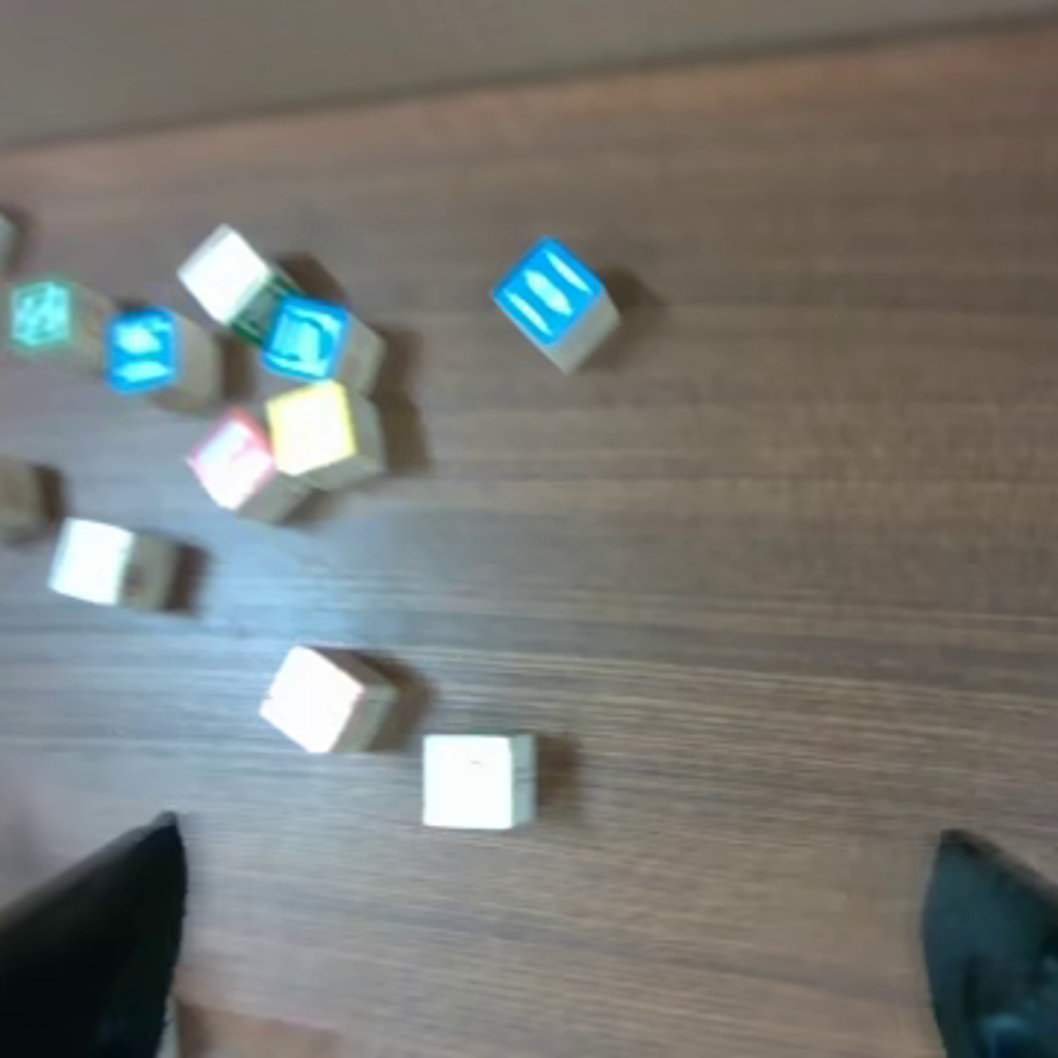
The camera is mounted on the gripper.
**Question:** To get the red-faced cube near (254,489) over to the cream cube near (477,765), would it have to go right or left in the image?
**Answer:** right

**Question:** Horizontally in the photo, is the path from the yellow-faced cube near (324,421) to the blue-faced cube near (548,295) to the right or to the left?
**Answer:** right

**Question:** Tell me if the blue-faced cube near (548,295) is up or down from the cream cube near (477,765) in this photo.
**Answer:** up

